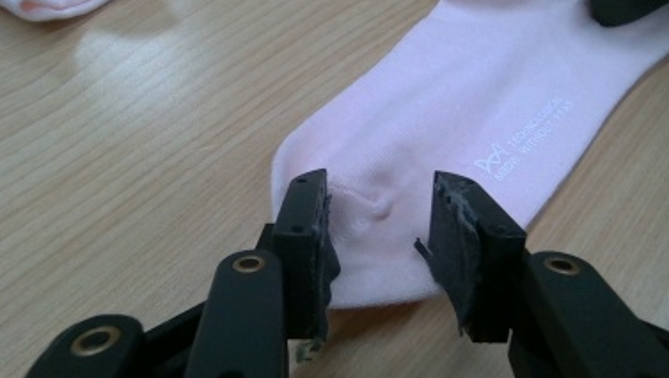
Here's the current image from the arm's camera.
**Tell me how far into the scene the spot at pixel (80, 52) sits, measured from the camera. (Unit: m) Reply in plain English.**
About 0.151 m.

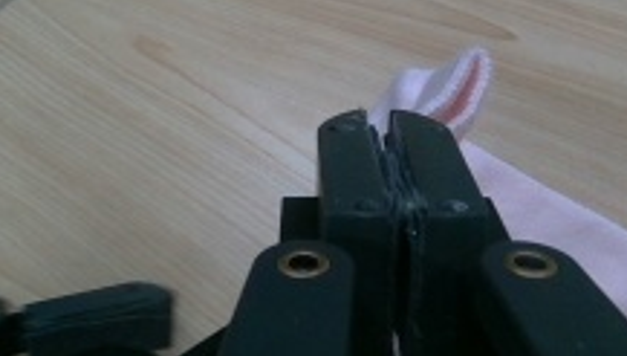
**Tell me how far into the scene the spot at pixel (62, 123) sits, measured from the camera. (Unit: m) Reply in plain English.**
About 0.255 m.

